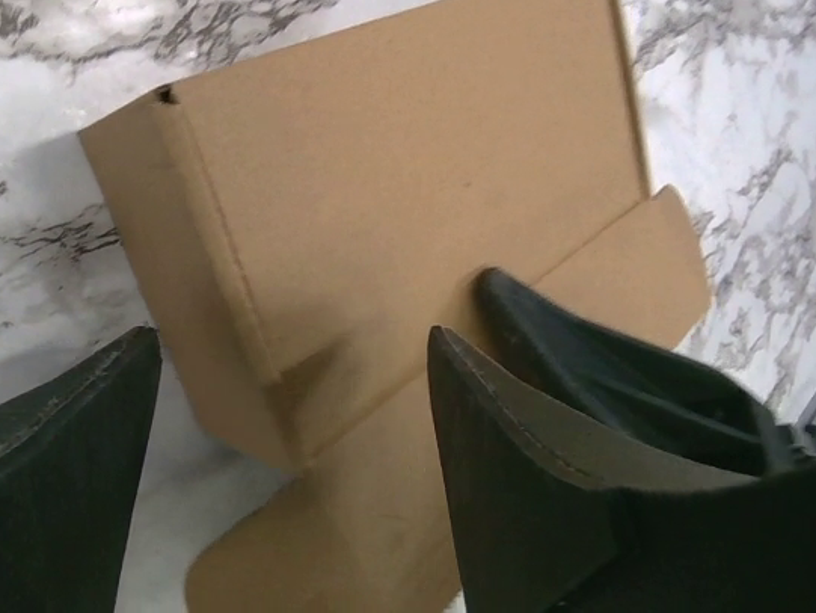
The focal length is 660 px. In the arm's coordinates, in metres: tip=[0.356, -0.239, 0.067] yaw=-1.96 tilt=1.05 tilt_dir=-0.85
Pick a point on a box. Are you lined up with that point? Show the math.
Box: at (408, 153)
Where the gripper would land, going straight down: (291, 341)
Gap right in the image: about 0.036 m
Gap up in the image: about 0.046 m
Image right, in the arm's axes = (cos(yaw), sin(yaw)) = (cos(-1.96), sin(-1.96)) = (-0.379, -0.925)
Image up, in the arm's axes = (-sin(yaw), cos(yaw)) = (0.925, -0.379)
Move = gap right * image right + gap up * image up = 0.036 * (-0.379, -0.925) + 0.046 * (0.925, -0.379) = (0.029, -0.051) m
Goal = tip + move = (0.356, -0.239) + (0.029, -0.051) = (0.385, -0.290) m
Distance to move = sqrt(0.029^2 + (-0.051)^2) = 0.059 m
Lined up (within 0.02 m)? 0.059 >= 0.02, so no
